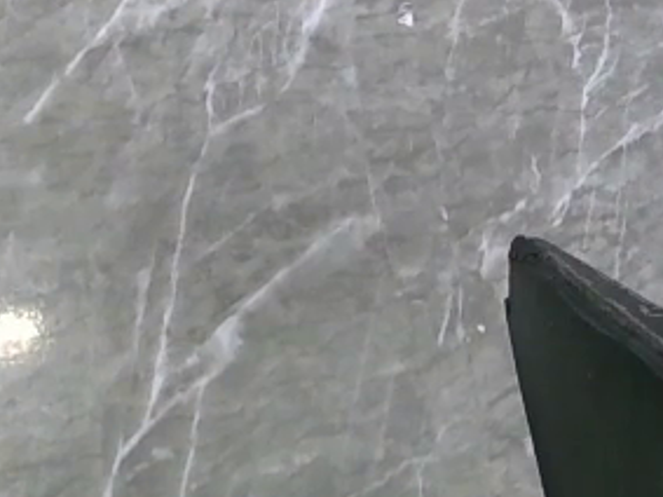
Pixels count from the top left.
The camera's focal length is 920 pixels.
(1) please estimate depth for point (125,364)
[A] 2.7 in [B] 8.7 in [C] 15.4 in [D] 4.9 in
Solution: C
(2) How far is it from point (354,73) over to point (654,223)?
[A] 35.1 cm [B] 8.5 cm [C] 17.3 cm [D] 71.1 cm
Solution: C
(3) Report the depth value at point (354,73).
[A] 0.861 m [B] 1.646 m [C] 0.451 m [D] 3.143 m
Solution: C
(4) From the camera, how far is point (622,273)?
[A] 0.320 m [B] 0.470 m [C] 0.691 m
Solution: B
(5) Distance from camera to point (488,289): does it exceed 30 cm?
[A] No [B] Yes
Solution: B
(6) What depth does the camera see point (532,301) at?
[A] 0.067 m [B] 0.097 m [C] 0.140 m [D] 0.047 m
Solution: C
